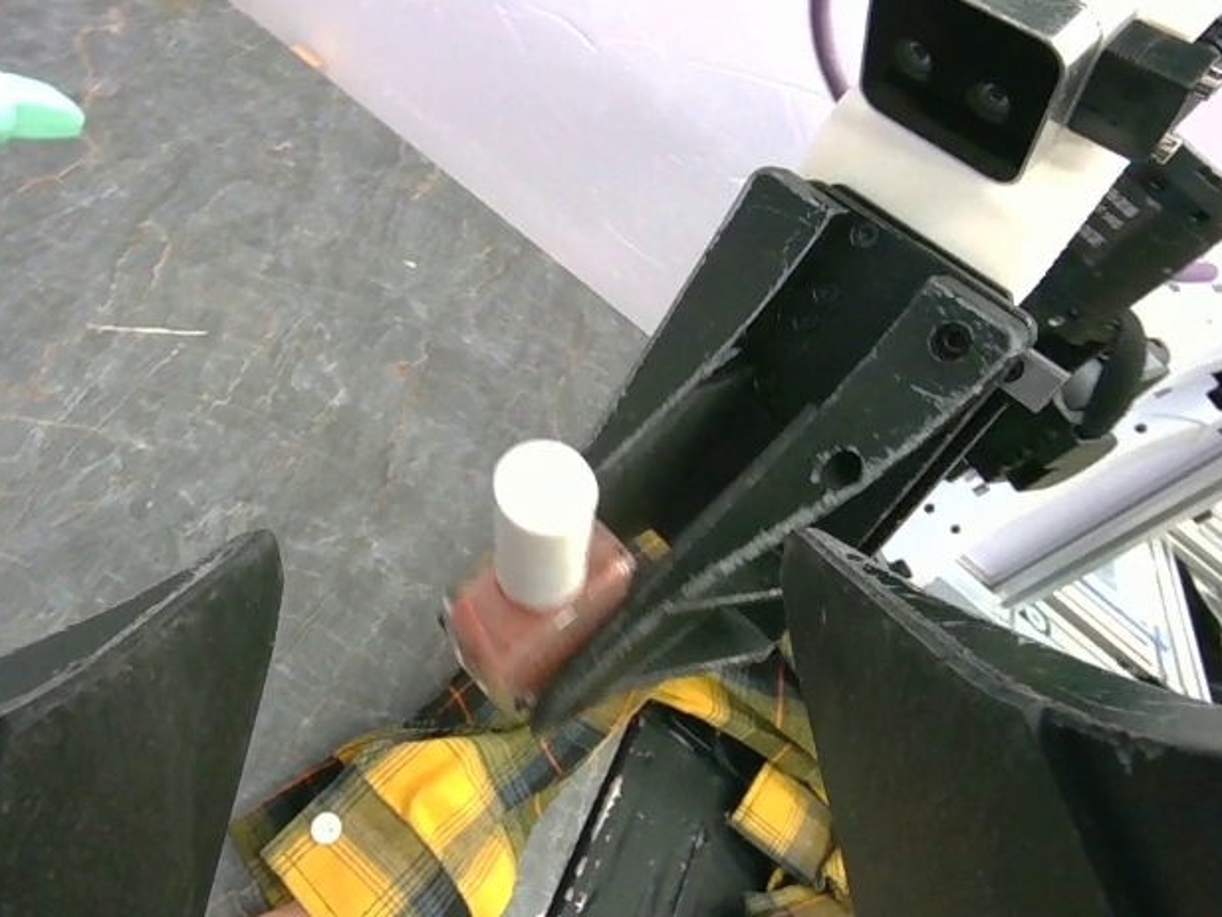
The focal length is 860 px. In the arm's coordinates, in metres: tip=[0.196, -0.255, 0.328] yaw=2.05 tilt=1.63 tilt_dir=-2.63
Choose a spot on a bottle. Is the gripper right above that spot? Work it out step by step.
Bottle: pixel (544, 590)
Spot straight below the gripper: (532, 549)
Error right in the image ≈ 0.003 m
Error up in the image ≈ -0.006 m
Image right, in the arm's axes = (cos(yaw), sin(yaw)) = (cos(2.05), sin(2.05)) = (-0.461, 0.887)
Image up, in the arm's axes = (-sin(yaw), cos(yaw)) = (-0.887, -0.461)
Move = error right × image right + error up × image up = 0.003 × (-0.461, 0.887) + (-0.006) × (-0.887, -0.461) = (0.004, 0.005) m
Goal = tip + move = (0.196, -0.255) + (0.004, 0.005) = (0.200, -0.250) m
Distance to move = √(0.004² + 0.005²) = 0.006 m
Lined up (within 0.02 m)? 0.006 < 0.02, so yes
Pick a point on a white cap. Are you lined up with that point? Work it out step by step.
White cap: pixel (544, 475)
Spot straight below the gripper: (532, 549)
Error right in the image ≈ -0.008 m
Error up in the image ≈ -0.003 m
Image right, in the arm's axes = (cos(yaw), sin(yaw)) = (cos(2.05), sin(2.05)) = (-0.461, 0.887)
Image up, in the arm's axes = (-sin(yaw), cos(yaw)) = (-0.887, -0.461)
Move = error right × image right + error up × image up = -0.008 × (-0.461, 0.887) + (-0.003) × (-0.887, -0.461) = (0.006, -0.006) m
Goal = tip + move = (0.196, -0.255) + (0.006, -0.006) = (0.202, -0.261) m
Distance to move = √(0.006² + (-0.006)²) = 0.008 m
Lined up (within 0.02 m)? 0.008 < 0.02, so yes
